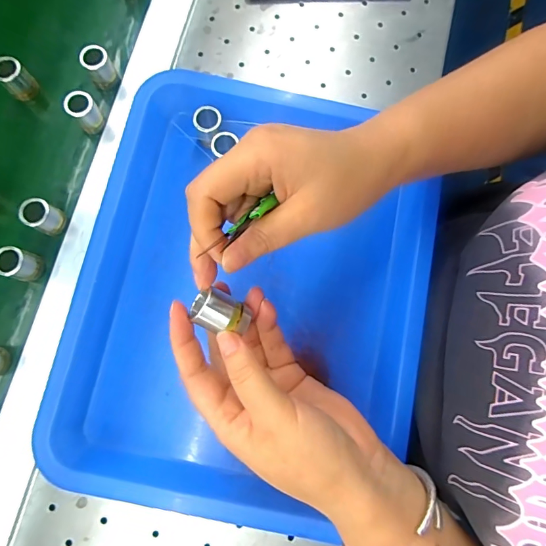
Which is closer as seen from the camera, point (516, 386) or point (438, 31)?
point (516, 386)

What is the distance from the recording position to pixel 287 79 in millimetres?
357

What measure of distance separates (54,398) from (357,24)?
16.46 inches

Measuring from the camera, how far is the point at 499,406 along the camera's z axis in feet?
0.68

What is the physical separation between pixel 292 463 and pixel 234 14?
0.38 meters

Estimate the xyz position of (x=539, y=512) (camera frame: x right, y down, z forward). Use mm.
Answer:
(121, 109, 177)

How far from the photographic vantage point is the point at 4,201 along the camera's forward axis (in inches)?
13.96

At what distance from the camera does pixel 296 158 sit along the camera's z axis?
0.616 ft

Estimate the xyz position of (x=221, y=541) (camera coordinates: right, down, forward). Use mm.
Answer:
(-39, 200, 294)

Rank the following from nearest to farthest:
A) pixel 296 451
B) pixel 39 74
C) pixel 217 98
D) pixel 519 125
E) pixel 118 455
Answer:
pixel 296 451
pixel 519 125
pixel 118 455
pixel 217 98
pixel 39 74

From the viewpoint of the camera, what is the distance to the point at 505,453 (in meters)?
0.20

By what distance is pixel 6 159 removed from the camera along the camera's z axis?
1.152 ft

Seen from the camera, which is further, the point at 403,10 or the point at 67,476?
the point at 403,10

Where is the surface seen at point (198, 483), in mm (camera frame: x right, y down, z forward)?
(-52, 149, 278)

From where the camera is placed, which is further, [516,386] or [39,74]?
[39,74]

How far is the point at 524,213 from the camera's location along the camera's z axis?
8.75 inches

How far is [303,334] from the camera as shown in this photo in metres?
0.31

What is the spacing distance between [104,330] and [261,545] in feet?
0.69

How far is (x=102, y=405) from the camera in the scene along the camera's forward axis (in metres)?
0.30

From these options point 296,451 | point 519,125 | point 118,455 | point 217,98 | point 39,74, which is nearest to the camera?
point 296,451

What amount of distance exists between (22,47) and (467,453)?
484 mm

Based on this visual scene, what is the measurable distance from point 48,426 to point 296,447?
7.64 inches

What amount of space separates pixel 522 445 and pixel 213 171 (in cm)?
20.2
